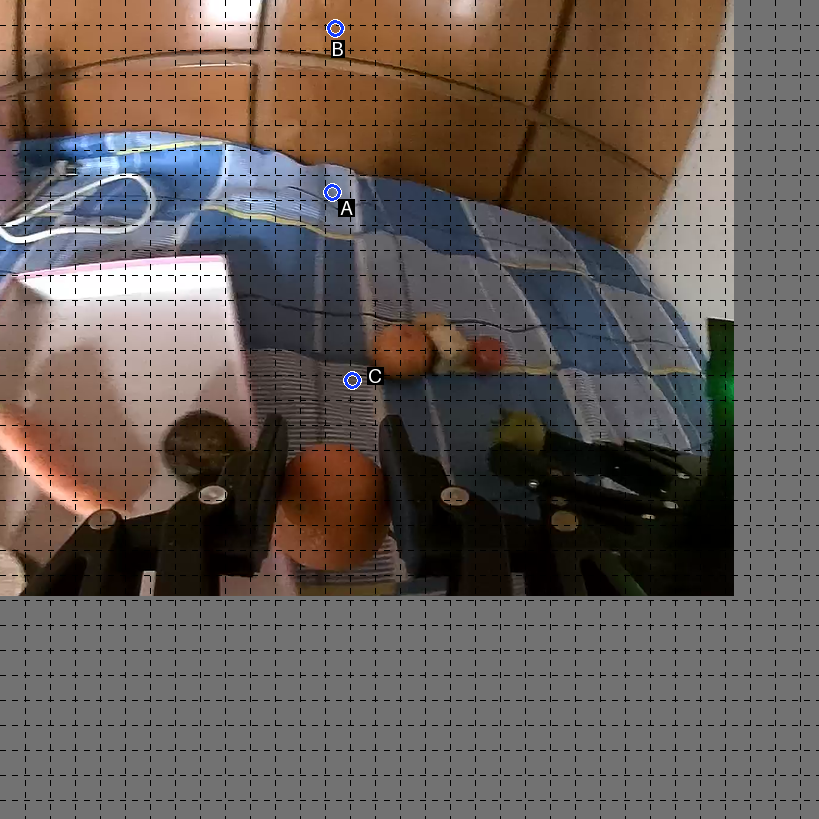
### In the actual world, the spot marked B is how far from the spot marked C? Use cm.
40.8 centimetres

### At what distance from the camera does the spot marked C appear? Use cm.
24.4 centimetres

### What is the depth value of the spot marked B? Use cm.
36.7 centimetres

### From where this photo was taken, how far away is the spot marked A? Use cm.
41.4 centimetres

